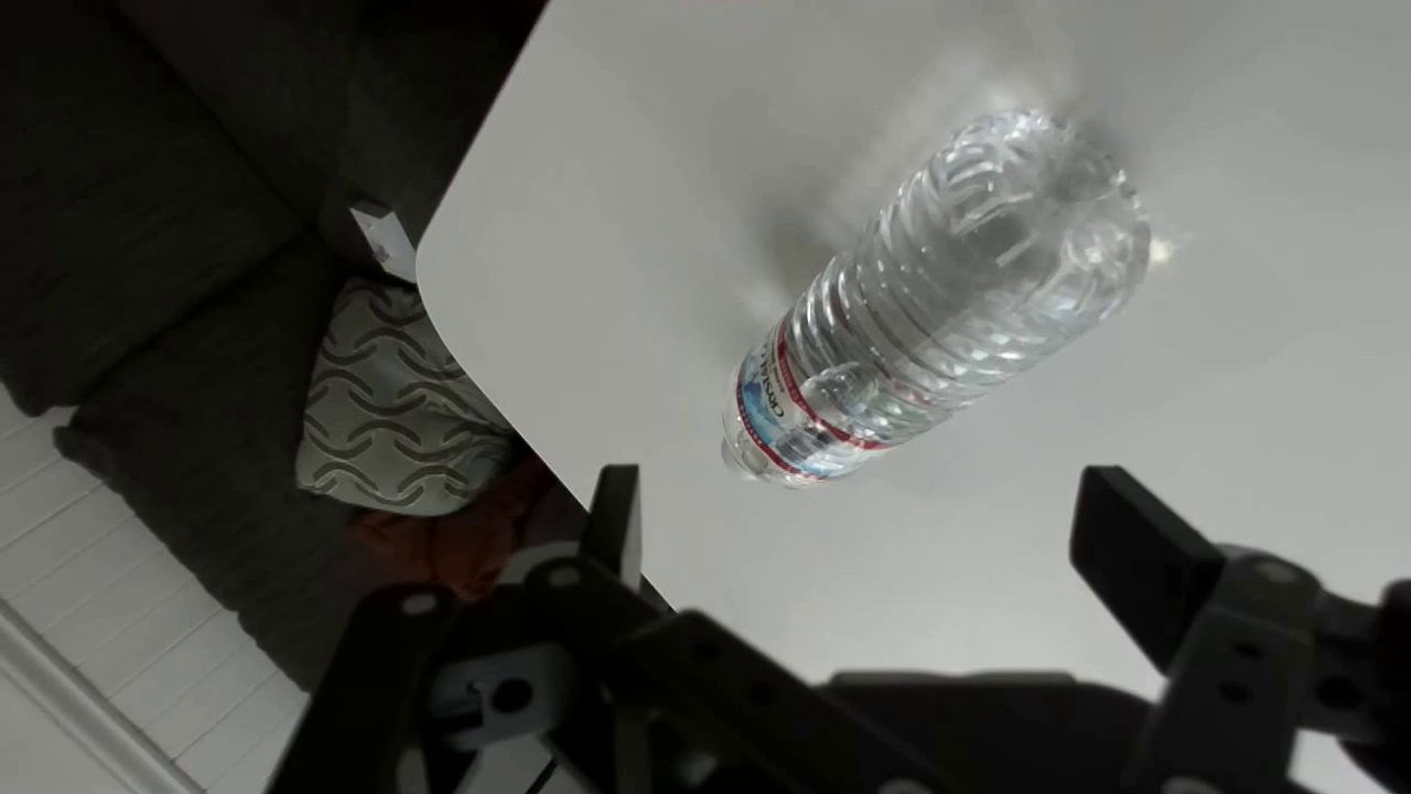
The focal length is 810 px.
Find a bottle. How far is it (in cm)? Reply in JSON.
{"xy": [992, 266], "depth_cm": 20.9}
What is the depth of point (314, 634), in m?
1.42
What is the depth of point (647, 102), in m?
0.32
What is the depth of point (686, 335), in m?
0.40
